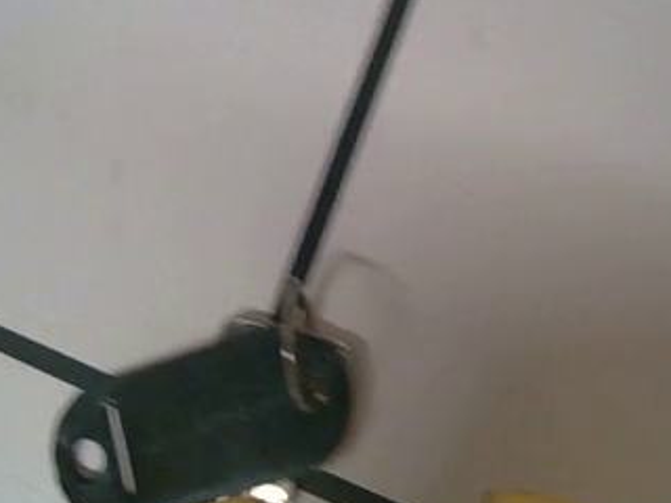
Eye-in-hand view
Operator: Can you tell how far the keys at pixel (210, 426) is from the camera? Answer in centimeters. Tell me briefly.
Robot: The keys at pixel (210, 426) has a depth from the camera of 12.6cm.
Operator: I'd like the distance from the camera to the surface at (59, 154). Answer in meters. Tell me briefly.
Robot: The distance from the camera to the surface at (59, 154) is 0.139m.
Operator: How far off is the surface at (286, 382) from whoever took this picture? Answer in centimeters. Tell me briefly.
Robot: Looking through the camera, the surface at (286, 382) is about 12.3cm away.
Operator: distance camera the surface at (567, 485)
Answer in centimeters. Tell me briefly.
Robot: Relative to the camera, the surface at (567, 485) sits at a depth of 11.3cm.
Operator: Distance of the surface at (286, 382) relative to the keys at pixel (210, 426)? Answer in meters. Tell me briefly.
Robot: The real-world distance between the keys at pixel (210, 426) and the surface at (286, 382) is approximately 0.014m.
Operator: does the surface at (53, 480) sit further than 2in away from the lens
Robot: Yes
